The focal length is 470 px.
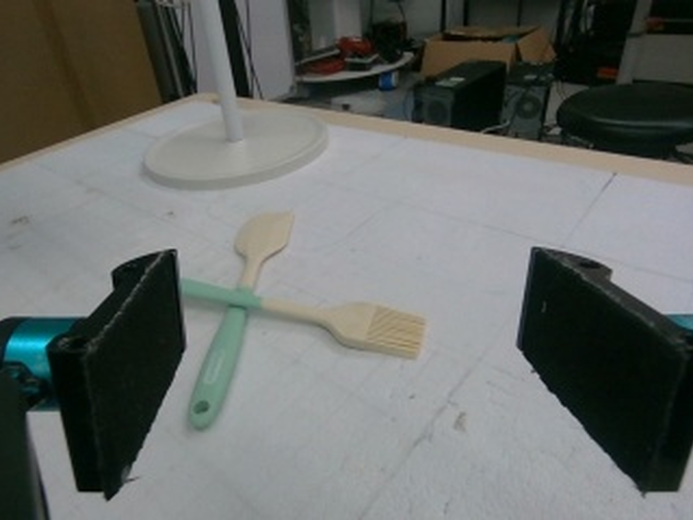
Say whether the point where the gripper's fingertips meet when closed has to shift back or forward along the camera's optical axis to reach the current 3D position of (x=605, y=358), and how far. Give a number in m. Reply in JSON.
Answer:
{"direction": "back", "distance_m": 0.031}

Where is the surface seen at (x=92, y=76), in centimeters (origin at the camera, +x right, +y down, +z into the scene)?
(-98.6, -71.0, 172.9)

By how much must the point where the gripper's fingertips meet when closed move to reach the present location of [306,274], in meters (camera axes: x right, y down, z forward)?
(-0.026, 0.003, 0.208)

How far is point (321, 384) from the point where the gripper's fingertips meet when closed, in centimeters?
14.1

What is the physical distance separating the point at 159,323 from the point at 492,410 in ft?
0.592

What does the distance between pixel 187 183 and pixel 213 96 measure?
1.344 feet

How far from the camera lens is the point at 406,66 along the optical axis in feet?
10.070

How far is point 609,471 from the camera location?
198 mm

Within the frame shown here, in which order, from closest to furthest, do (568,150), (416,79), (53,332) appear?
(53,332), (568,150), (416,79)

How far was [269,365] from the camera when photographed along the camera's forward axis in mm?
254

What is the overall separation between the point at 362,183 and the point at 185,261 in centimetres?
17.4

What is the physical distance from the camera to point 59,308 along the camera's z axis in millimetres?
306

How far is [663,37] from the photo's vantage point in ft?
5.345

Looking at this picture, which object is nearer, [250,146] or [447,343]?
[447,343]

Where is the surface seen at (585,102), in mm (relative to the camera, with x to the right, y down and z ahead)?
(559, -370, 1157)

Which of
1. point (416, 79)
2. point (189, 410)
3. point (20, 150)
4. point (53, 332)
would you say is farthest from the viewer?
point (416, 79)

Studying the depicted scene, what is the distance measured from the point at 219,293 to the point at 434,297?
13.2 cm

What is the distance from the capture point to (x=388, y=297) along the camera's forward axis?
0.295 m

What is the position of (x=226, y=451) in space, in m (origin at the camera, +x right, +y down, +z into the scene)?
(-0.055, 0.088, 0.212)

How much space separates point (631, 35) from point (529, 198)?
1686 mm

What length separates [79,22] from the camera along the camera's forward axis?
164.1 centimetres

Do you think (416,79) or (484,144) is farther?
(416,79)

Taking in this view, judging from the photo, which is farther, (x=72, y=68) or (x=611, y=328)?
(x=72, y=68)

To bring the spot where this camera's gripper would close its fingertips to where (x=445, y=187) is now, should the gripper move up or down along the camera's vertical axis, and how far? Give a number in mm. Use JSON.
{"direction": "up", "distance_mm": 68}

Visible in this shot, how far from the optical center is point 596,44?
2549 millimetres

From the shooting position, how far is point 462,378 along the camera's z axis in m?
0.240

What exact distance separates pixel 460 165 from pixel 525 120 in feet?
4.731
